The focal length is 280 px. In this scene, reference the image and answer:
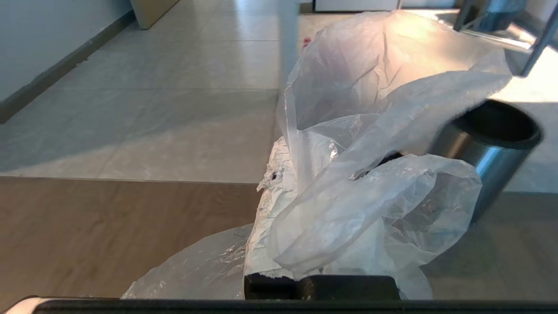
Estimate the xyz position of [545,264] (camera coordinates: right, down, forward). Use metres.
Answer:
(0.700, 0.274, 0.742)

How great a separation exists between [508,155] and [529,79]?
3.861 feet

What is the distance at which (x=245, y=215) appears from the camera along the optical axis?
865 millimetres

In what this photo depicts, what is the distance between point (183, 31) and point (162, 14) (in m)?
0.41

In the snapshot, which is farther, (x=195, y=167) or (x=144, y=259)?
(x=195, y=167)

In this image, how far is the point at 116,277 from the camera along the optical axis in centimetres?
73.5

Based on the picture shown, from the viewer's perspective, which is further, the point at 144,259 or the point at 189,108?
the point at 189,108

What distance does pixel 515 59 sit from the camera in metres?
1.57

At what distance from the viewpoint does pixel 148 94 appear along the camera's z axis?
1382 millimetres

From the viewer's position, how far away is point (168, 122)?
1.22m

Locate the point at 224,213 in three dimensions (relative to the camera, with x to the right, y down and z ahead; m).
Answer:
(-0.172, 0.164, 0.872)

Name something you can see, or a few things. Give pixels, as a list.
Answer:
- trash bag [362,174]

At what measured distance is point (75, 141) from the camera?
1135mm

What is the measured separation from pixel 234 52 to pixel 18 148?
3.776 ft

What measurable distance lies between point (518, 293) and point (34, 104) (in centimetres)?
197.2

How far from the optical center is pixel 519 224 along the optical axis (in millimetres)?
826

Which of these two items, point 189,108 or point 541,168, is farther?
point 189,108

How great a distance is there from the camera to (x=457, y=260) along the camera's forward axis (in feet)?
2.46
